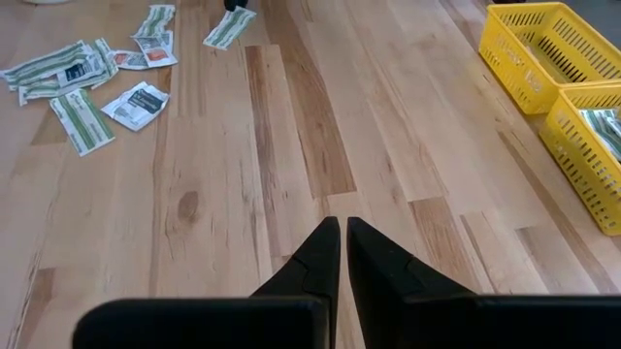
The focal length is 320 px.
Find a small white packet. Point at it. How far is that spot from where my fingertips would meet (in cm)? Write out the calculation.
Where the fingertips would meet: pixel (347, 227), depth ~ 10.9 cm
Small white packet: pixel (139, 106), depth ~ 33.0 cm
Forward = object depth - fingertip depth = 33.0 - 10.9 = 22.1 cm
Right of the fingertips ~ -19.9 cm
Down from the fingertips ~ -9.0 cm
Distance = sqrt(forward**2 + right**2 + down**2) = sqrt(22.1**2 + (-19.9)**2 + (-9.0)**2) = 31.1 cm
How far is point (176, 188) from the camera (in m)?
0.284
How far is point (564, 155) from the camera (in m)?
0.318
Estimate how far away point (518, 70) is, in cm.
35.9
